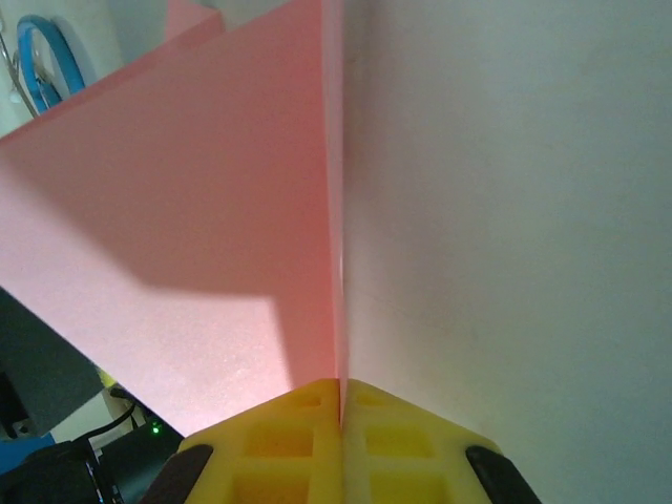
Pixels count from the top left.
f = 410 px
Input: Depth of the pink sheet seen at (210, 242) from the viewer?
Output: 4.2 in
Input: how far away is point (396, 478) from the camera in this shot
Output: 2.3 in
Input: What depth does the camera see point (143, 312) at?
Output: 4.7 in
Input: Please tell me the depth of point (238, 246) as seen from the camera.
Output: 4.3 in
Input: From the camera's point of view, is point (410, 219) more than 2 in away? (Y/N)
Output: Y
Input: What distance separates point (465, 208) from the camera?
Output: 2.8 in
